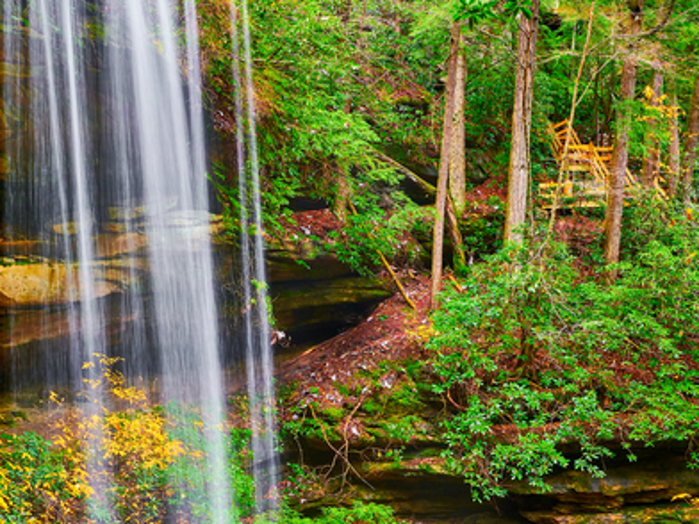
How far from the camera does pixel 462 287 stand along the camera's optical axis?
10.8m

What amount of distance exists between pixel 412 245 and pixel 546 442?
187 inches

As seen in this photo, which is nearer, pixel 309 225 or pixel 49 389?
pixel 49 389

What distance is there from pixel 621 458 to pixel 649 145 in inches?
255

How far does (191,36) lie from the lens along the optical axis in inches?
397

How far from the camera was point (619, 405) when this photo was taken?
9.70m

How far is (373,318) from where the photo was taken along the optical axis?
12.1 metres

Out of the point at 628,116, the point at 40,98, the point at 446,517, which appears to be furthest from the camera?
the point at 628,116

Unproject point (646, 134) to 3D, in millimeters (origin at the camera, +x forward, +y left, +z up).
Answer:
(12349, -5563, 2320)

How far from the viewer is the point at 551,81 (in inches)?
559

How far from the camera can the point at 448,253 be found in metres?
12.7

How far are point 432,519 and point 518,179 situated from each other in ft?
17.8

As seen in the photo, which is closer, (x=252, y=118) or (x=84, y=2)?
(x=84, y=2)

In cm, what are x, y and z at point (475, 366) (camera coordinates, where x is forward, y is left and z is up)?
(1009, -196, -161)

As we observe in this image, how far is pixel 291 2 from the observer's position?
11423mm

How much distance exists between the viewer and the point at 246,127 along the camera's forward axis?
433 inches

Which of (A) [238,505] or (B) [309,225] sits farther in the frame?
(B) [309,225]

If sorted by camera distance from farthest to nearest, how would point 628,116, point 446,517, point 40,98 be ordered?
point 628,116 → point 446,517 → point 40,98

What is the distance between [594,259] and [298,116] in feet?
19.6

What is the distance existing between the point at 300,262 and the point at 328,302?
101 cm

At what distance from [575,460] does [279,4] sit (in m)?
8.32

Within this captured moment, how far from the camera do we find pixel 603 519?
29.5 feet

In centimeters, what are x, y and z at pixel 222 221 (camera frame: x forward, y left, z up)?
(1052, 178, 53)
